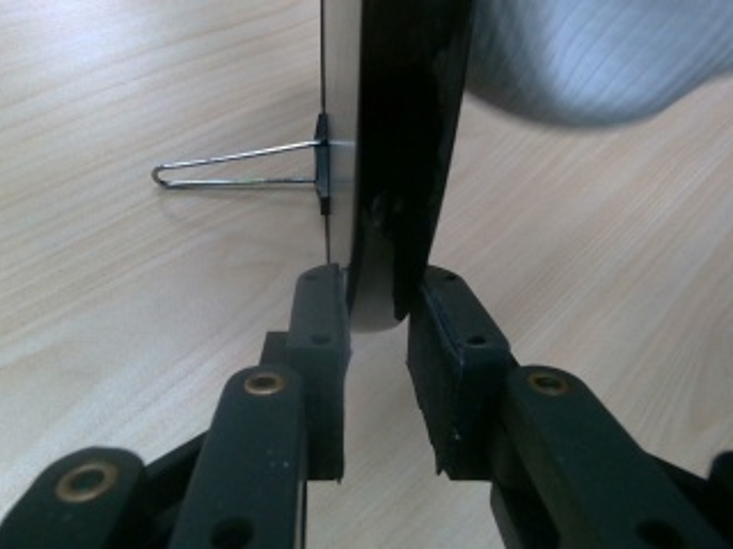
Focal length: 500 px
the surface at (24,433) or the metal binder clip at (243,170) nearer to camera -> The surface at (24,433).
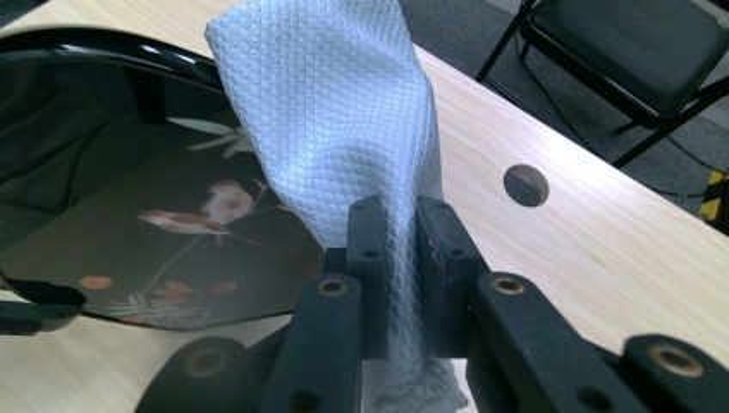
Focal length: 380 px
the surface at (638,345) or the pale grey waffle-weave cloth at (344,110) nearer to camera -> The surface at (638,345).
